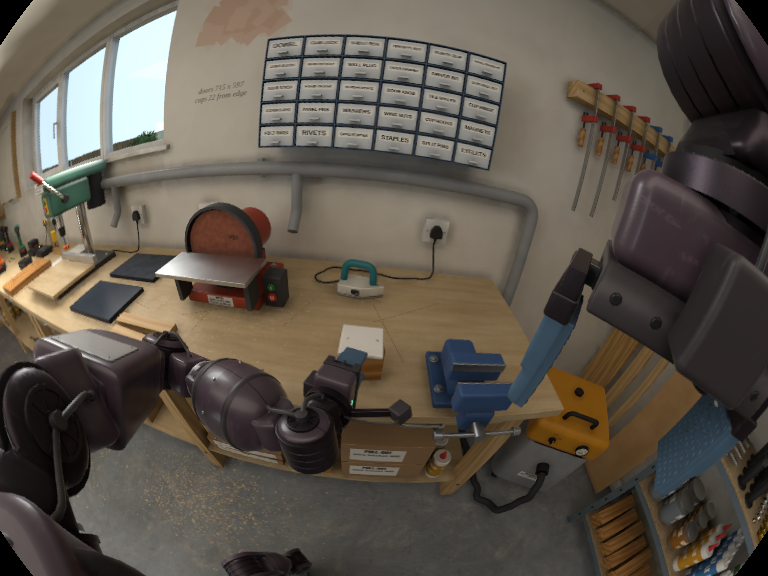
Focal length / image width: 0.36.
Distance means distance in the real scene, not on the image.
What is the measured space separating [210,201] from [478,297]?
3.625 feet

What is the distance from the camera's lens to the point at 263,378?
32.8 centimetres

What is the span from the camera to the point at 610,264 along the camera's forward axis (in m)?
0.066

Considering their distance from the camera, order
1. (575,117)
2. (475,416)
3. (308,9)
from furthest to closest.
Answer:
(575,117)
(308,9)
(475,416)

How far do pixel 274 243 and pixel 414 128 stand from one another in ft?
2.227

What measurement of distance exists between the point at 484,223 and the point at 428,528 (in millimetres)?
1314

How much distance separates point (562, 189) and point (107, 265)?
2002 millimetres

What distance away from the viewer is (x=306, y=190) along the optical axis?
0.911 m

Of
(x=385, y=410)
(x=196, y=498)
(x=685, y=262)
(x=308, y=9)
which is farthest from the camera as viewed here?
(x=196, y=498)

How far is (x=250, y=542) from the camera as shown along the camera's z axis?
68.5 centimetres

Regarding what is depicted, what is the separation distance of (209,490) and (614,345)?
222.4 cm

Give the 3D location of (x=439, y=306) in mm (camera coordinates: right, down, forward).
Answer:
(176, 59, 854)

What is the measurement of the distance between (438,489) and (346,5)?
1.993 meters

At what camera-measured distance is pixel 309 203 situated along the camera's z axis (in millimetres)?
936

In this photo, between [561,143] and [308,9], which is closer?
[308,9]

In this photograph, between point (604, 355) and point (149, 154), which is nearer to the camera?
point (149, 154)

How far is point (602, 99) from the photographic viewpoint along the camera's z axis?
60.8 cm

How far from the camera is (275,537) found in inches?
29.03

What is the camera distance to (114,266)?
798 mm

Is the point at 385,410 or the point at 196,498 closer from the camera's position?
the point at 385,410

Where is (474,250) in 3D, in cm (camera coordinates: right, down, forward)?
(35.4, -14.7, 102.6)

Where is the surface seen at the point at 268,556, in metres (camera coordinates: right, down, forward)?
(-0.310, 0.721, 0.432)

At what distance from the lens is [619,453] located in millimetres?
878
